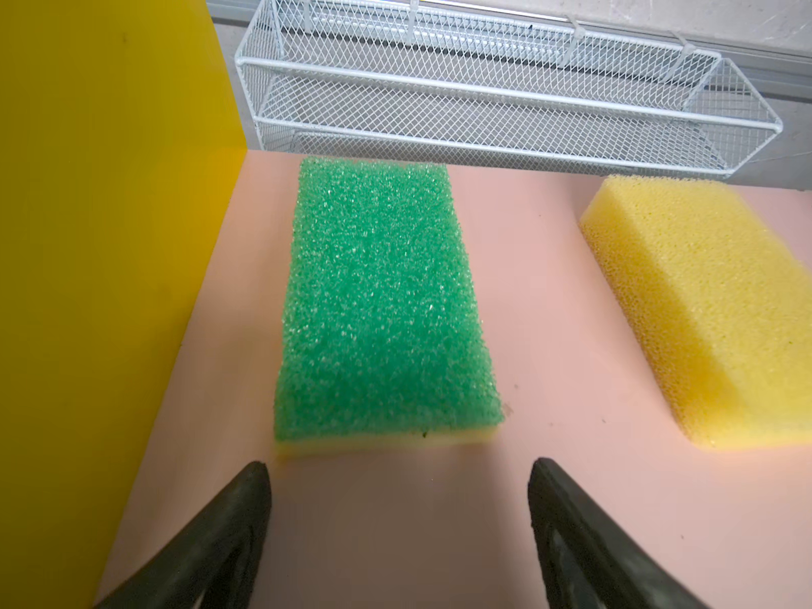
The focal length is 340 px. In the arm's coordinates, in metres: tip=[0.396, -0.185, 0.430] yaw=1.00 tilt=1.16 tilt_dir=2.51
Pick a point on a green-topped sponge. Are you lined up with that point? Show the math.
Green-topped sponge: pixel (383, 305)
Spot straight below the gripper: (395, 492)
Gap right in the picture ≈ -0.007 m
Gap up in the picture ≈ 0.048 m
Picture right, in the arm's axes = (cos(yaw), sin(yaw)) = (cos(1.00), sin(1.00)) = (0.540, 0.841)
Picture up, in the arm's axes = (-sin(yaw), cos(yaw)) = (-0.841, 0.540)
Move = gap right × picture right + gap up × picture up = -0.007 × (0.540, 0.841) + 0.048 × (-0.841, 0.540) = (-0.044, 0.020) m
New position = tip + move = (0.396, -0.185) + (-0.044, 0.020) = (0.352, -0.165) m
Length of the move = √((-0.044)² + 0.020²) = 0.048 m
Lined up (within 0.02 m)? 0.048 ≥ 0.02, so no
